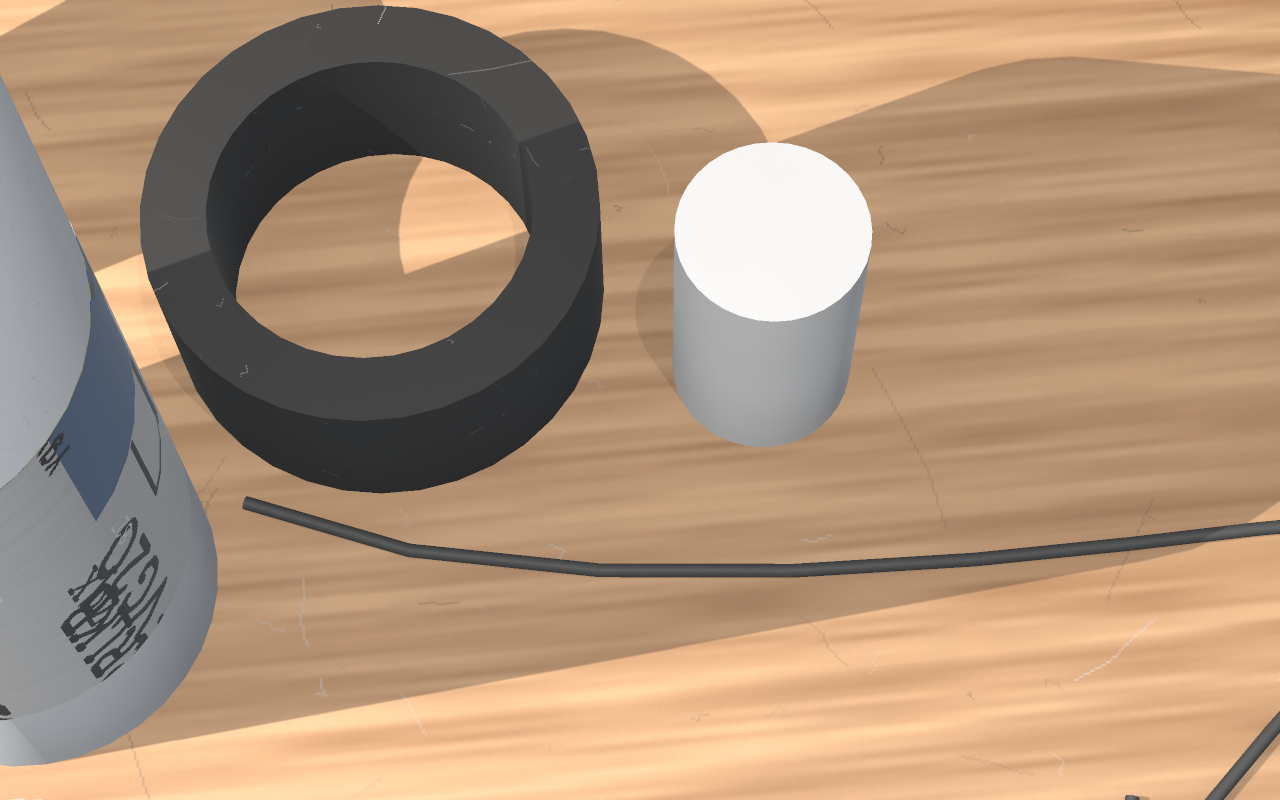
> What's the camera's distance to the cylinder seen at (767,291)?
About 58.5 cm.
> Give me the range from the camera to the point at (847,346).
About 62.1 cm.
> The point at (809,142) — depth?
About 68.4 cm.
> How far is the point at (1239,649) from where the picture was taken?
About 63.3 cm.
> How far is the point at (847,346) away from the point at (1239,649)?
About 11.8 cm.
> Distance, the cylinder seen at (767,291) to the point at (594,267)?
About 5.8 cm.
